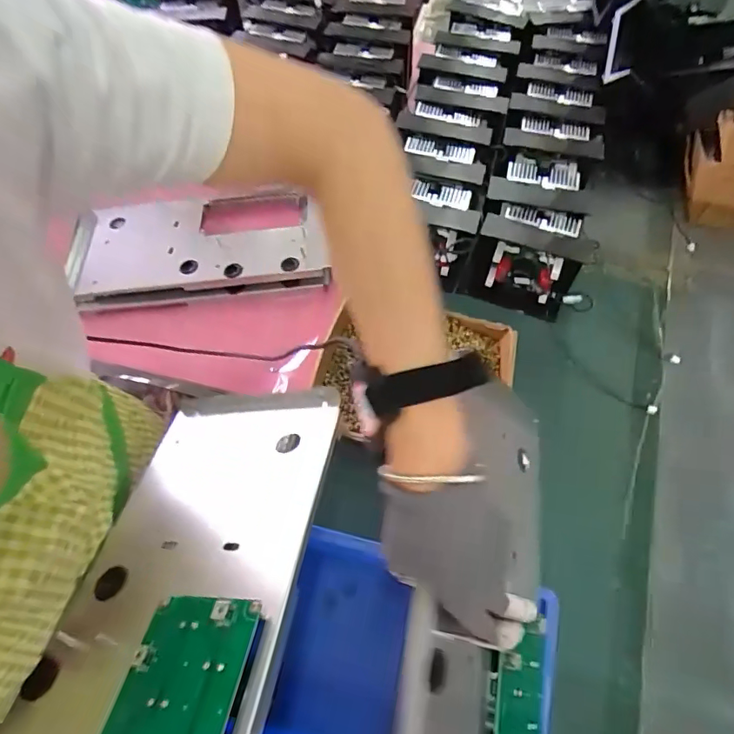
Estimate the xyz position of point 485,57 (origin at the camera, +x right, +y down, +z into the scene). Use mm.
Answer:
(184, -480, 791)

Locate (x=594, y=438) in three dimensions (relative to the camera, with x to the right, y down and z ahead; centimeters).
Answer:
(29.9, 9.4, 66.9)

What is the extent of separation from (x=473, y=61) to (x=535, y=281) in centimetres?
37.4

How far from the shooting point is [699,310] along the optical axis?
2.278 feet

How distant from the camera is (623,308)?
708 mm

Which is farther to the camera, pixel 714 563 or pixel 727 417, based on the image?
pixel 727 417

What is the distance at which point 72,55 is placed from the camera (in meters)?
0.194

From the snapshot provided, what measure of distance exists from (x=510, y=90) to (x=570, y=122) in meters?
0.100

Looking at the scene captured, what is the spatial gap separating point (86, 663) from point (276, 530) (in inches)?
7.25

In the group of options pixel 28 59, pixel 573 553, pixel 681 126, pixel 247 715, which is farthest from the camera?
pixel 681 126

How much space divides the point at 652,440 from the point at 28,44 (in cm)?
69.6

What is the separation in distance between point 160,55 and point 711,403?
2.305 feet

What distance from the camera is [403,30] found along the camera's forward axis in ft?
2.661

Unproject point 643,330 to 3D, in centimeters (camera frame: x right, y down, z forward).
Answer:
(37.8, -4.9, 69.4)

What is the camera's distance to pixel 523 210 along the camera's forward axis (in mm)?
656

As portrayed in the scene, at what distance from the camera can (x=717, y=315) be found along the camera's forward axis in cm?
68.8

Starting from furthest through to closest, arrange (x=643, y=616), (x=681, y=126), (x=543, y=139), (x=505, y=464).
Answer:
1. (x=681, y=126)
2. (x=543, y=139)
3. (x=643, y=616)
4. (x=505, y=464)

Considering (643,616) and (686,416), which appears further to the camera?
(686,416)

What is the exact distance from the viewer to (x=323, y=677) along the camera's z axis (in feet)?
1.754

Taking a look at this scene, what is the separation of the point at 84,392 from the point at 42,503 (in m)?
0.077

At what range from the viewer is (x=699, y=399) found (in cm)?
65.1

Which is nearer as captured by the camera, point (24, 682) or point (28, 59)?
point (28, 59)

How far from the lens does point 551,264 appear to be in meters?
0.654
